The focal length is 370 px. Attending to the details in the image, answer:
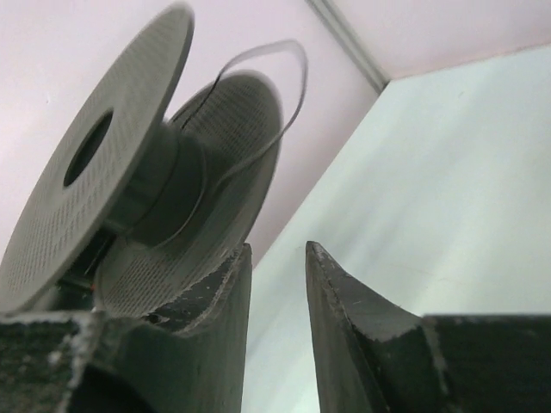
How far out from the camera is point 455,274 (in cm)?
40.7

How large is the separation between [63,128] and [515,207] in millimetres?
651

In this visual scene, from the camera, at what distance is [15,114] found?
0.567 m

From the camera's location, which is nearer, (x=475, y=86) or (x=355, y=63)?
(x=475, y=86)

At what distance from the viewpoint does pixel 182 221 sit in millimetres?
218

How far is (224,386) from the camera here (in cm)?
7.7

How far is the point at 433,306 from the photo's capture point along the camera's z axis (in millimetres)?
401

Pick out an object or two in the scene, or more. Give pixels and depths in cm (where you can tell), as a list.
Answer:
- reel [109, 172]: 16.6 cm
- cable [305, 79]

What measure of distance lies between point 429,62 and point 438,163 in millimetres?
291

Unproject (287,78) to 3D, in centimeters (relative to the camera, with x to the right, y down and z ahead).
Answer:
(2.4, -26.6, 77.2)

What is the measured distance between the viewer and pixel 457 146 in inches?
20.97

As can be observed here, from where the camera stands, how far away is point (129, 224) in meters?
0.217

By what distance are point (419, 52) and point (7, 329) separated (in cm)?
81.0

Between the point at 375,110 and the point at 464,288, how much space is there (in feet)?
1.587

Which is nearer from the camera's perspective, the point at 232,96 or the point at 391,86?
the point at 232,96

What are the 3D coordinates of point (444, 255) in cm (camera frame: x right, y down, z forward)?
(19.9, 5.8, 43.1)

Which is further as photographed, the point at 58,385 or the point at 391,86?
the point at 391,86

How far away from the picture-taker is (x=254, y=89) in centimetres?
23.6
